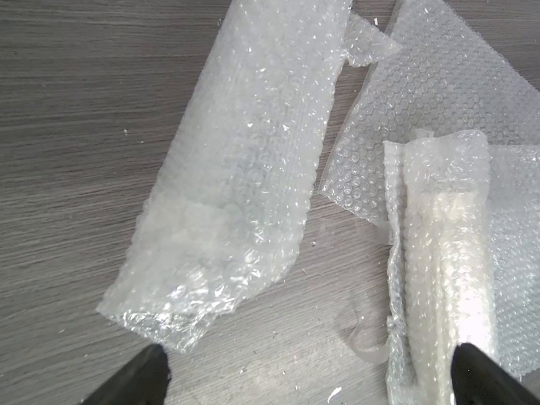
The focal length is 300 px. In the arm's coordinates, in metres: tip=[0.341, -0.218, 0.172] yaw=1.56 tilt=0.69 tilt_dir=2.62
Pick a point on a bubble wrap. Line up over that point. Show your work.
Bubble wrap: at (215, 242)
Spot straight below the gripper: (233, 285)
Offset right in the image ≈ -0.022 m
Offset up in the image ≈ 0.034 m
Image right, in the arm's axes = (cos(yaw), sin(yaw)) = (cos(1.56), sin(1.56)) = (0.011, 1.000)
Image up, in the arm's axes = (-sin(yaw), cos(yaw)) = (-1.000, 0.011)
Move = offset right · image right + offset up · image up = -0.022 · (0.011, 1.000) + 0.034 · (-1.000, 0.011) = (-0.034, -0.022) m
Target = tip + move = (0.341, -0.218) + (-0.034, -0.022) = (0.307, -0.240) m
Distance to move = √((-0.034)² + (-0.022)²) = 0.040 m
Lined up to begin with (within 0.02 m)? 0.040 ≥ 0.02, so no
